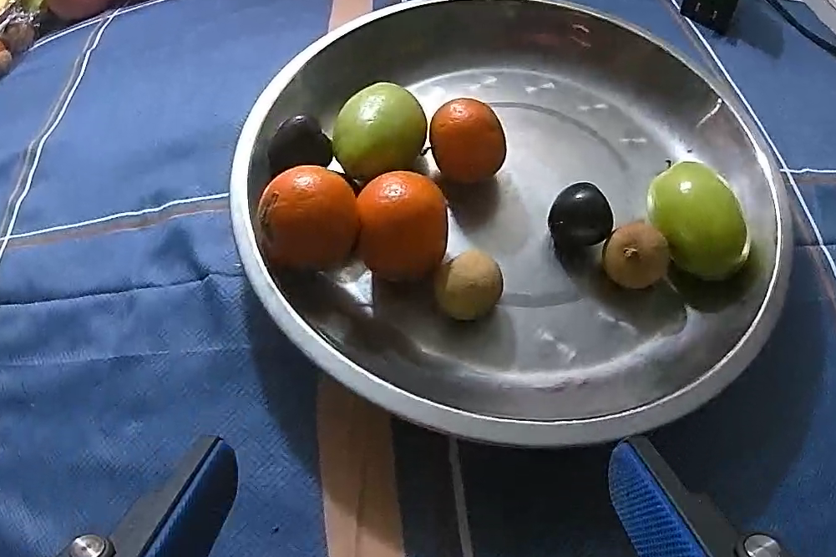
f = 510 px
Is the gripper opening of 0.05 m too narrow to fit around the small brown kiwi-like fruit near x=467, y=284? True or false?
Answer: false
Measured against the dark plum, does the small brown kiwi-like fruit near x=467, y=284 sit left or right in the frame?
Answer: right
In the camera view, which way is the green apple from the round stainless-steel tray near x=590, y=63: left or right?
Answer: left
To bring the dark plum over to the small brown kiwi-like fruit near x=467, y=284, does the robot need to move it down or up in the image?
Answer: down
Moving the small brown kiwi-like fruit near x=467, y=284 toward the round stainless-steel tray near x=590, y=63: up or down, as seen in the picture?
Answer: up
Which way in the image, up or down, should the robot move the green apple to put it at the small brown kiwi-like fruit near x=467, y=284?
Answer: down
